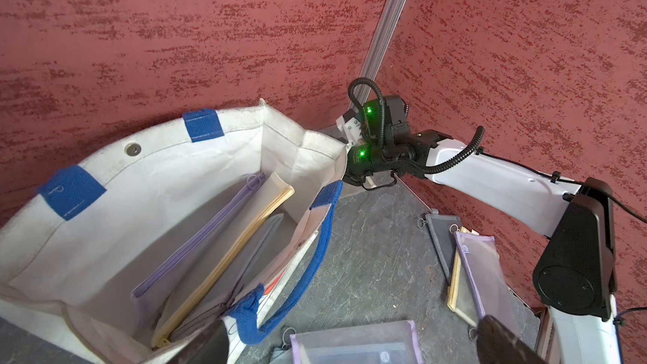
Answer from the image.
Measure how far the canvas bag near (x=103, y=214) is from the gripper's fingertips. Round it.
Answer: 0.30 m
